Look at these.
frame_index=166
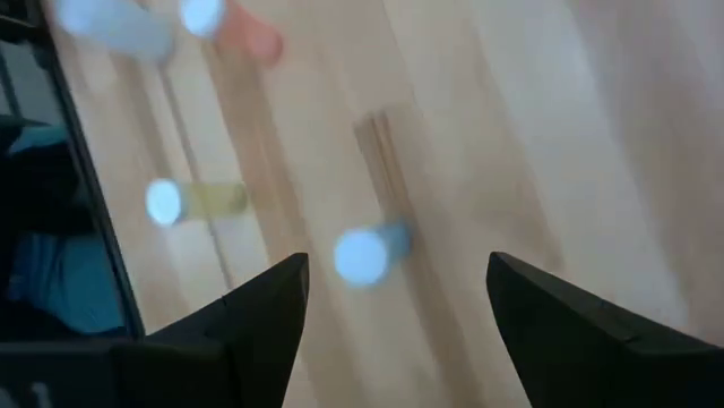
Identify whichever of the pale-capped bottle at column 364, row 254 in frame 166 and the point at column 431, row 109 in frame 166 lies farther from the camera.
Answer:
Farther: the point at column 431, row 109 in frame 166
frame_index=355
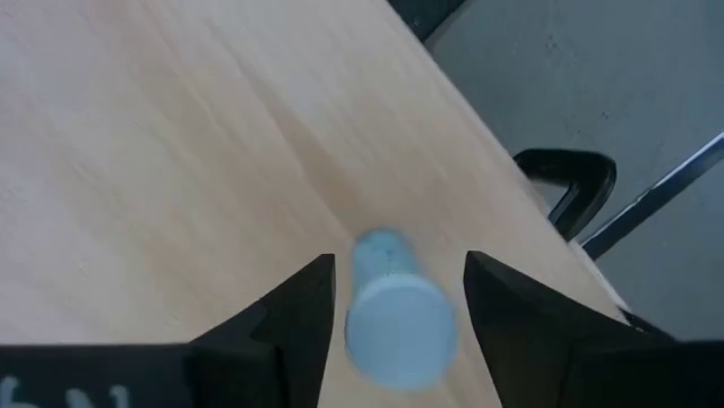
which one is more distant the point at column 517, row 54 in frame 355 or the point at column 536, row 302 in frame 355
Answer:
I think the point at column 517, row 54 in frame 355.
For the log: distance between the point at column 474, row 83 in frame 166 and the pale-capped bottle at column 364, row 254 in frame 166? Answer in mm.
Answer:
Somewhere around 112mm.
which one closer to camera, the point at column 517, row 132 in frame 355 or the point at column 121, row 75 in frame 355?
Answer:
Closer: the point at column 121, row 75 in frame 355
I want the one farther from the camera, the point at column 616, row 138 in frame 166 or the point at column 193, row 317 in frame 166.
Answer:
That would be the point at column 616, row 138 in frame 166.
